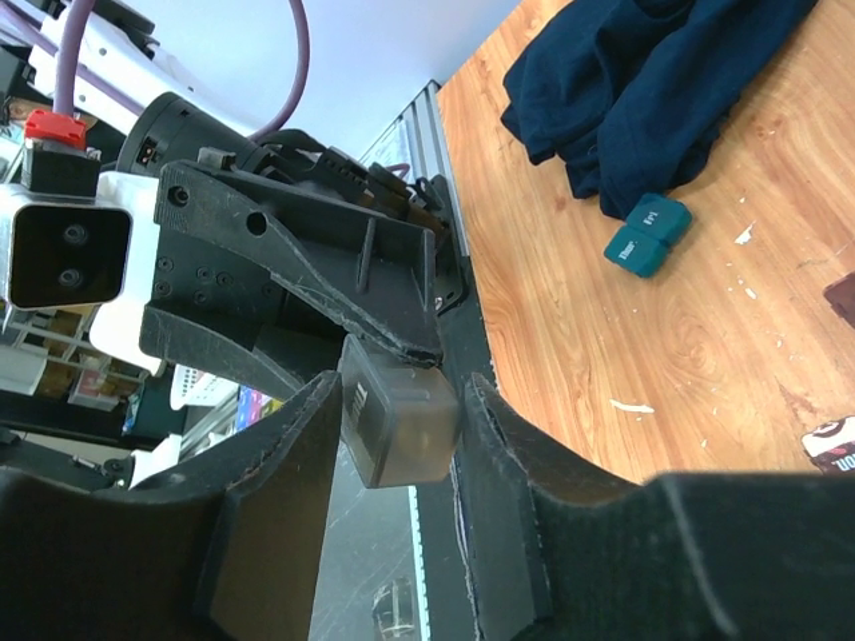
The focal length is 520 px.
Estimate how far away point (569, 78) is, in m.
0.45
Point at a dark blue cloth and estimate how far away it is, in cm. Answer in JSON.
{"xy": [624, 87], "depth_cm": 41.8}
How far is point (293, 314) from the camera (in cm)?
21.1
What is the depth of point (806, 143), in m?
0.34
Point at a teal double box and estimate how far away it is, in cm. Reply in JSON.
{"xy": [657, 223], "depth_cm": 37.2}
